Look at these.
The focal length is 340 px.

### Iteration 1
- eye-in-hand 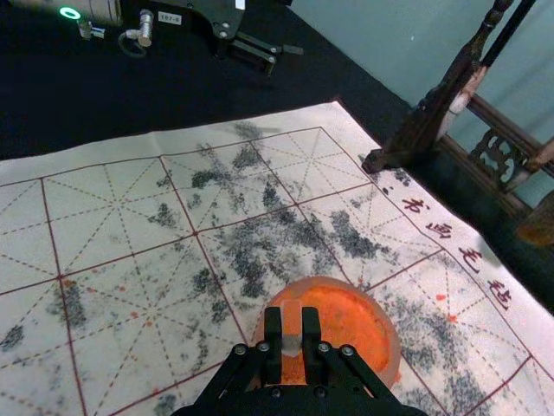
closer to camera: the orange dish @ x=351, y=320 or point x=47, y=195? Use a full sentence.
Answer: Weighing the orange dish @ x=351, y=320 against point x=47, y=195 for camera distance, the nearer is the orange dish @ x=351, y=320.
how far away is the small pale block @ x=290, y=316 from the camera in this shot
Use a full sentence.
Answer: From the lens, the small pale block @ x=290, y=316 is about 15.1 cm away.
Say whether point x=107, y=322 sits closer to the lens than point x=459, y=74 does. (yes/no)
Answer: Yes
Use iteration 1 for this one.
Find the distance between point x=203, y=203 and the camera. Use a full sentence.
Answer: From where the picture was taken, point x=203, y=203 is about 30.4 cm away.

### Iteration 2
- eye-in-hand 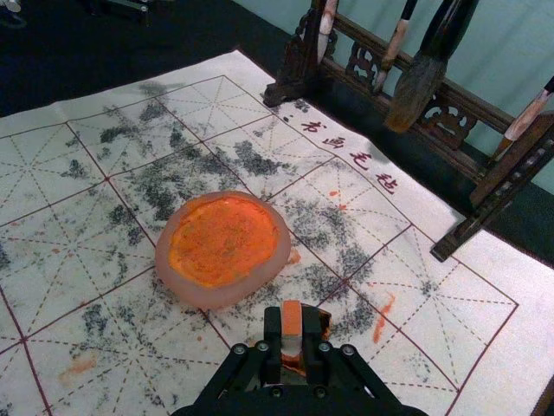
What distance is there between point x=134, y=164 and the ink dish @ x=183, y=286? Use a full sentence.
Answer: Going straight from point x=134, y=164 to the ink dish @ x=183, y=286 covers 14.9 cm.
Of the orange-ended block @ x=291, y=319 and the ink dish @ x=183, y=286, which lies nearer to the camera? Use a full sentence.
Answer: Looking at the orange-ended block @ x=291, y=319 and the ink dish @ x=183, y=286, what sits nearer the lens is the orange-ended block.
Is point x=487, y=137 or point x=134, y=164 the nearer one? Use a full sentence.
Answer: Comparing how far point x=487, y=137 and point x=134, y=164 are from the camera, the nearer is point x=134, y=164.
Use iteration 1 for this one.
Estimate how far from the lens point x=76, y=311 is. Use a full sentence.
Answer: Point x=76, y=311 appears at a camera distance of 22.4 cm.
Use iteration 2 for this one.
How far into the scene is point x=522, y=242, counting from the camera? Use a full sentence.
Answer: The distance between the lens and point x=522, y=242 is 31.0 cm.
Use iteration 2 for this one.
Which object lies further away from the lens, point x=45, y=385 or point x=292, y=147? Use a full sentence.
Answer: Of point x=45, y=385 and point x=292, y=147, the one sitting further away is point x=292, y=147.
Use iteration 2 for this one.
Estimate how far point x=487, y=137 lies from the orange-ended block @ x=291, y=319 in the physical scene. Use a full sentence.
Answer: Measured in 3D, the distance from the orange-ended block @ x=291, y=319 to point x=487, y=137 is 36.2 cm.
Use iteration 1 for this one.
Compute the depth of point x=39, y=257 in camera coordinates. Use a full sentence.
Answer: Point x=39, y=257 is at a depth of 24.3 cm.
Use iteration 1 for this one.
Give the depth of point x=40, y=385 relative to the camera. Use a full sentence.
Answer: Seen from the camera, point x=40, y=385 lies at a depth of 19.4 cm.
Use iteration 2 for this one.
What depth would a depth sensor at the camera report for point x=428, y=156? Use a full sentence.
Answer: The distance between the lens and point x=428, y=156 is 37.7 cm.
